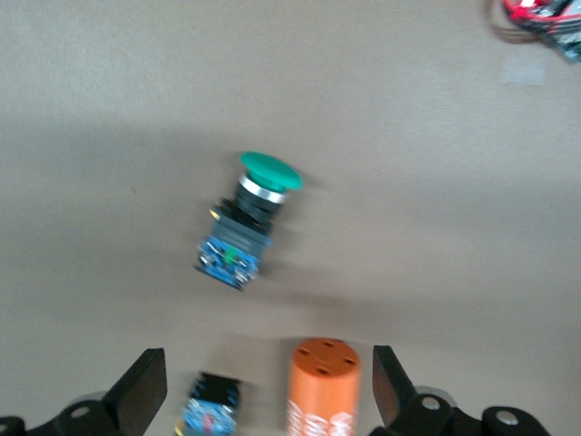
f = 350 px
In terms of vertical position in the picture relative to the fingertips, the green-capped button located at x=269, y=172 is further up.
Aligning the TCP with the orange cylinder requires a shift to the right.
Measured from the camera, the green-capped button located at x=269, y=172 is 195 mm away.
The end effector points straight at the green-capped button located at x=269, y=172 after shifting 3 mm to the left and 87 mm up.
